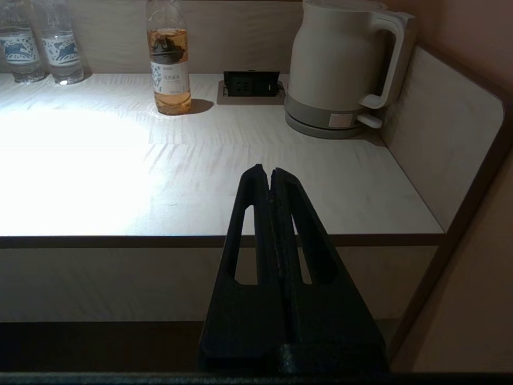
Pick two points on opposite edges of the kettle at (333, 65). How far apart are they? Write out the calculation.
True span ≈ 16.8 cm
Edge pixels: (292, 56), (402, 82)
Span in the image = √((402 − 292)² + (82 − 56)²) = 113 px
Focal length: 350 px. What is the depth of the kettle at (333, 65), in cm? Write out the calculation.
Distance = focal length × true span / span in the image = 350 × 16.8 / 113 = 52.0 cm
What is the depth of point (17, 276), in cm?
40.6
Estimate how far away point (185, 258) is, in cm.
39.7
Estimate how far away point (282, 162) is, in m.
0.501
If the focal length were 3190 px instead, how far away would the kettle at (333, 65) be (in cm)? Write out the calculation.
Distance = focal length × true span / span in the image = 3190 × 16.8 / 113 = 474.3 cm
